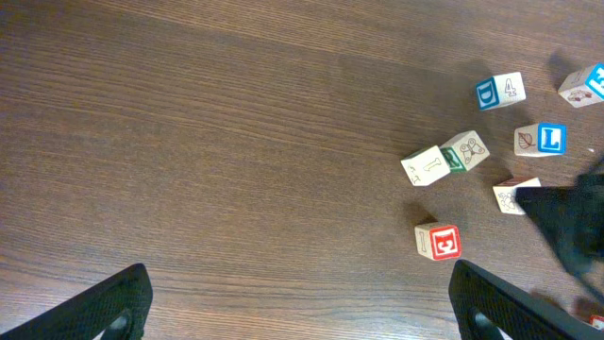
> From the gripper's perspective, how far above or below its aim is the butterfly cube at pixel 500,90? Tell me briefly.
Roughly 9 mm up.
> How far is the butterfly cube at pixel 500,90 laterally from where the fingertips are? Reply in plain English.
202 mm to the right to line up with the butterfly cube at pixel 500,90.
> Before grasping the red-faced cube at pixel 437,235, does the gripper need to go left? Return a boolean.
false
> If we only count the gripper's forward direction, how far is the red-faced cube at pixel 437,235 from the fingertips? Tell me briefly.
That'd be 167 mm.
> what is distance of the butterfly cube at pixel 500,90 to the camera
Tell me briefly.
Roughly 310 mm from the viewpoint.
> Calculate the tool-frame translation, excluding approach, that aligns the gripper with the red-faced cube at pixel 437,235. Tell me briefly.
Move 130 mm to the right and 114 mm down.
